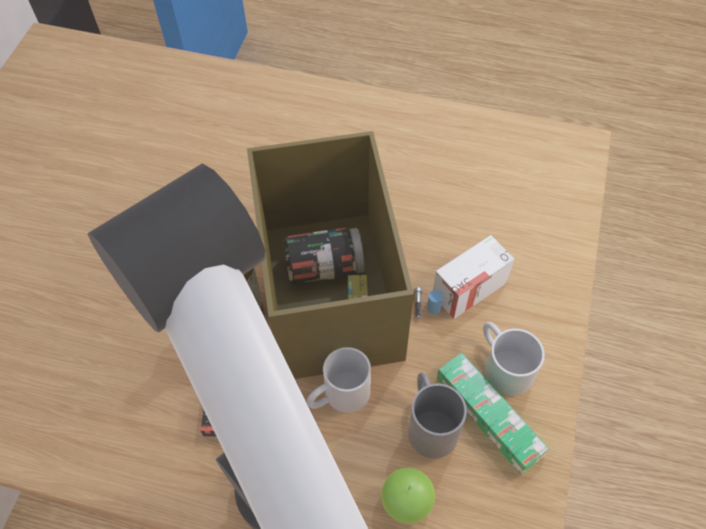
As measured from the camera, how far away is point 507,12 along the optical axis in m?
3.035

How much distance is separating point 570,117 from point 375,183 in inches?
68.91

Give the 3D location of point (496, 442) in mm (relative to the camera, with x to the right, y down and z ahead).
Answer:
(215, 268, 1137)

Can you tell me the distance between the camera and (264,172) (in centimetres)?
122.0

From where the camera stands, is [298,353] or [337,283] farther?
[337,283]

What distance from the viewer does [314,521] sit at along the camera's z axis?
544mm

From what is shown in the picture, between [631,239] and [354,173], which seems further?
[631,239]

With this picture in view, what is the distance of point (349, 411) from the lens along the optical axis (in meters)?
1.174

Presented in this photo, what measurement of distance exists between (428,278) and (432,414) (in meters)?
0.247

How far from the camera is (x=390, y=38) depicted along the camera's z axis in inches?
116.59

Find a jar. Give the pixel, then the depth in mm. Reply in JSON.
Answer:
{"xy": [323, 255], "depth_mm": 1237}

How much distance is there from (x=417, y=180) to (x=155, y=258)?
92.5 centimetres

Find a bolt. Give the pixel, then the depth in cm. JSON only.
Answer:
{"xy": [418, 302], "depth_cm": 126.6}

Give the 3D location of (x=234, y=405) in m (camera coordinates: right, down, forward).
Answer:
(-0.086, 0.103, 0.551)

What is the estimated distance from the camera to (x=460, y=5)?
10.036ft

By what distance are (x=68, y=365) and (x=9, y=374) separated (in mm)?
93

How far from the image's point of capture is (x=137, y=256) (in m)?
0.540

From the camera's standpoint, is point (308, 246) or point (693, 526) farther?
point (693, 526)

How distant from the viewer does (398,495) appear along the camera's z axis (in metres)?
1.044
